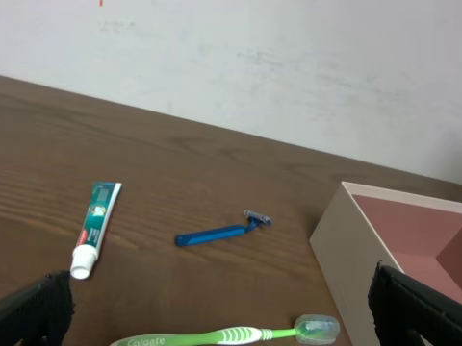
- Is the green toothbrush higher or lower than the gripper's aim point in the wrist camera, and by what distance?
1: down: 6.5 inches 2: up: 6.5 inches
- 1: down: 6.5 inches
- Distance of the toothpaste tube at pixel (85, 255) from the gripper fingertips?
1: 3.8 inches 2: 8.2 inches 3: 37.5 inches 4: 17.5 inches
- 2: 8.2 inches
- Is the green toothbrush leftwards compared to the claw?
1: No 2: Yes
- 1: No
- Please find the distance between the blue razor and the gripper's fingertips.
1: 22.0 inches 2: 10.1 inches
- 2: 10.1 inches
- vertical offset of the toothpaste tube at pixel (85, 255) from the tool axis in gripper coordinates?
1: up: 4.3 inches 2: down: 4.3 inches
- 2: down: 4.3 inches
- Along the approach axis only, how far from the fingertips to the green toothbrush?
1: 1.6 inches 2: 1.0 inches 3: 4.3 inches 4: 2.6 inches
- 3: 4.3 inches
